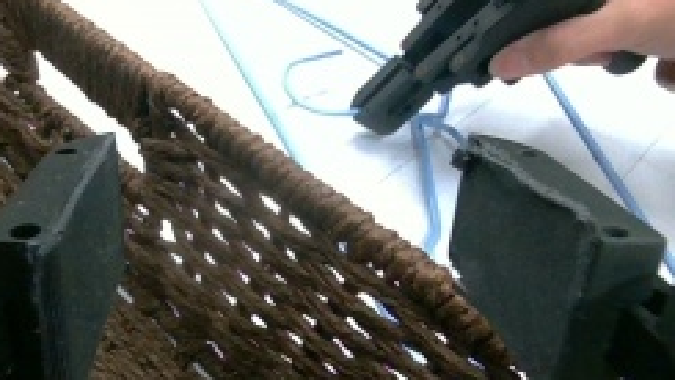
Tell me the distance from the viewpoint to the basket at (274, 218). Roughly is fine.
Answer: 7 inches
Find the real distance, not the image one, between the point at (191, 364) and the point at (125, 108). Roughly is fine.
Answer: 4 inches
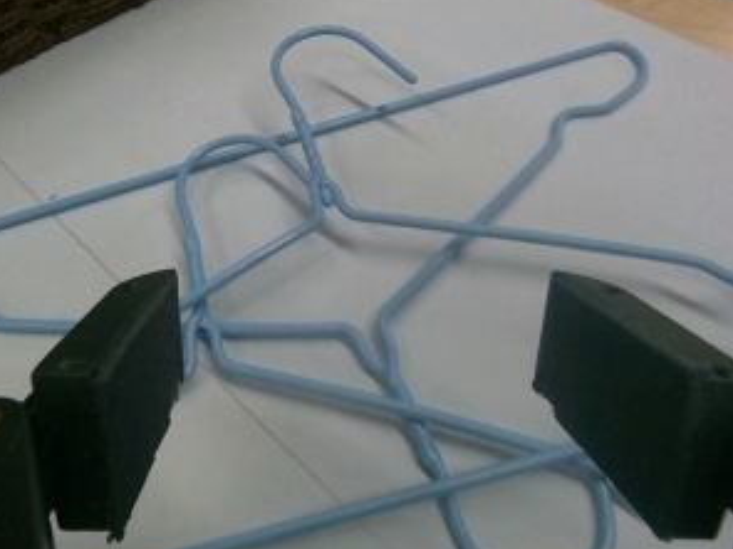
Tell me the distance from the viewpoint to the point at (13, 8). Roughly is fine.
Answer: 9 inches
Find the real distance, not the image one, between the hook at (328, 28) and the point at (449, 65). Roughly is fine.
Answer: 3 inches
